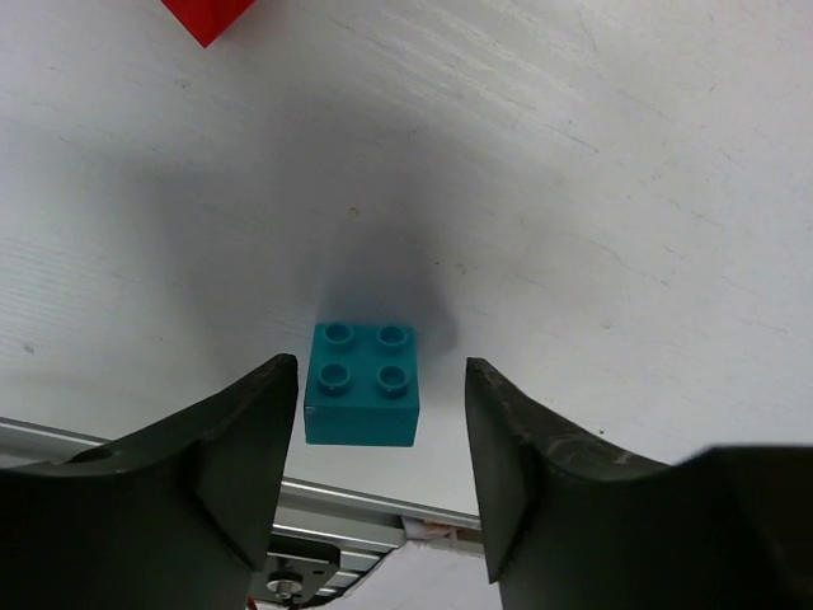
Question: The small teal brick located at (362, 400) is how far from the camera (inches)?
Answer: It's 5.4 in away.

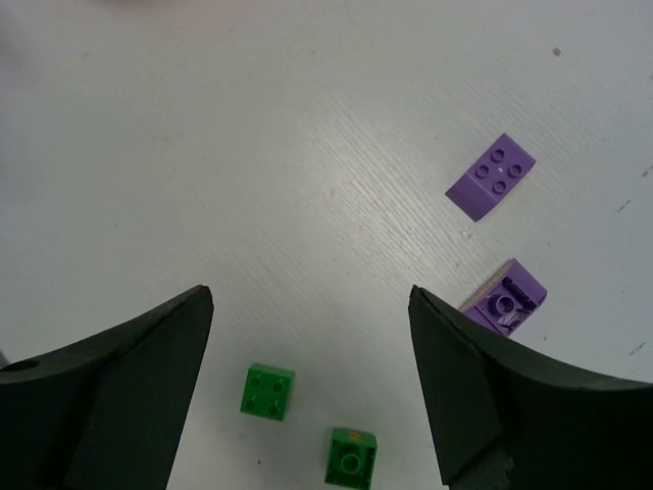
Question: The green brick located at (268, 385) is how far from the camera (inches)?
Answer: It's 11.0 in away.

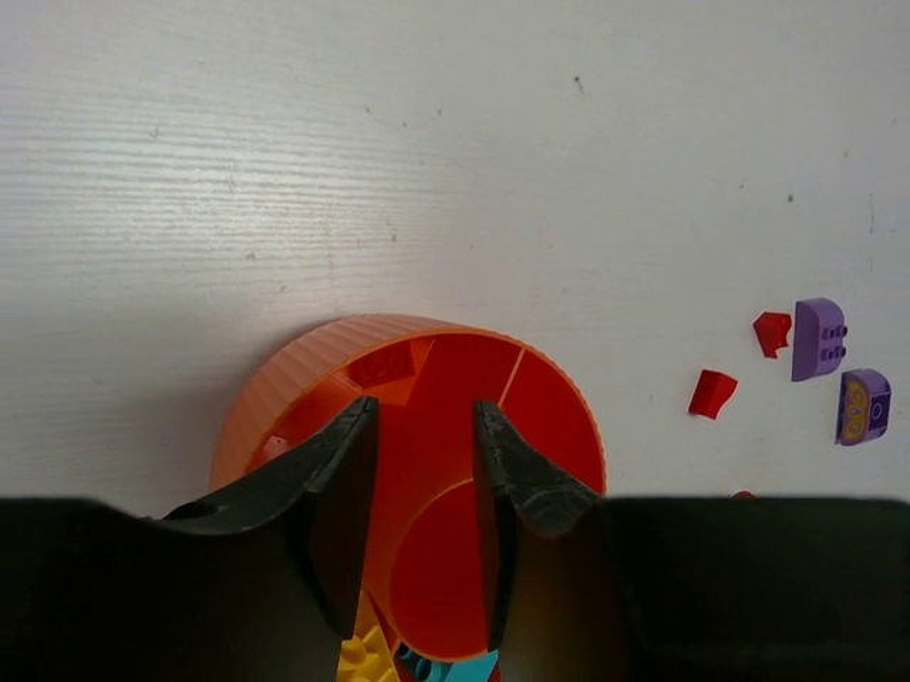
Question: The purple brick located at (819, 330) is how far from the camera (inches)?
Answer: It's 16.2 in away.

